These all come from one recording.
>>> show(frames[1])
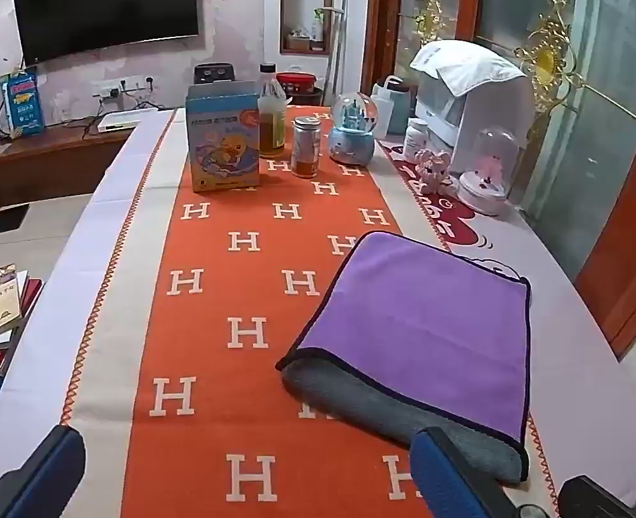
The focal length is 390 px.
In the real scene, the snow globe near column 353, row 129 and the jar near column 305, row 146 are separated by 5 inches, point to point.
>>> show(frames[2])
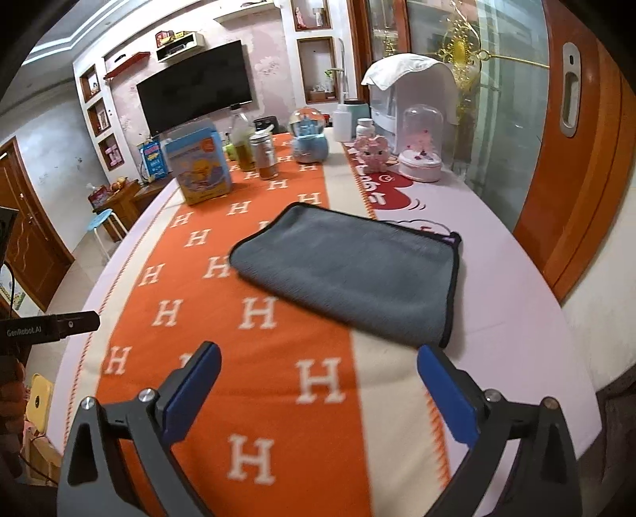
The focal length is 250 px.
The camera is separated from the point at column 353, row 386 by 9 inches.
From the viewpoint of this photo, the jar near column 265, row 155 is 20 inches away.
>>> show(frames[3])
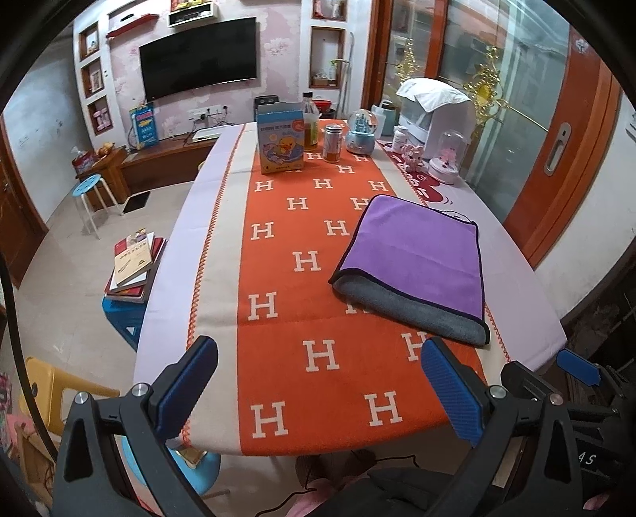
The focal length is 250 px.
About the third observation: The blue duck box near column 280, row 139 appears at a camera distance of 22 inches.
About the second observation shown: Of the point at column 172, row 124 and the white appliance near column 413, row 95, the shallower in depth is the white appliance near column 413, row 95.
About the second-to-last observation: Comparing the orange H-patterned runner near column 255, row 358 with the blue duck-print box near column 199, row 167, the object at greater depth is the blue duck-print box.
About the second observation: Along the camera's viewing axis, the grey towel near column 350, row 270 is 12 inches out.
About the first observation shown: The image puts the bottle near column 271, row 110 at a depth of 29 inches.
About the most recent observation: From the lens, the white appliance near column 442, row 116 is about 24 inches away.
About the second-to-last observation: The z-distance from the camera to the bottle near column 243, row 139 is 22 inches.
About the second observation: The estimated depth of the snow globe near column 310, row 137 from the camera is 22 inches.
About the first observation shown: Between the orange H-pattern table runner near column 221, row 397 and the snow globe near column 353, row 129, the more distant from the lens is the snow globe.
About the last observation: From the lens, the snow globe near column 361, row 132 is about 27 inches away.
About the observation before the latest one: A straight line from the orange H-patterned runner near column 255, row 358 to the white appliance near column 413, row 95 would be 25 inches long.
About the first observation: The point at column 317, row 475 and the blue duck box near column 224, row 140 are 21 inches apart.
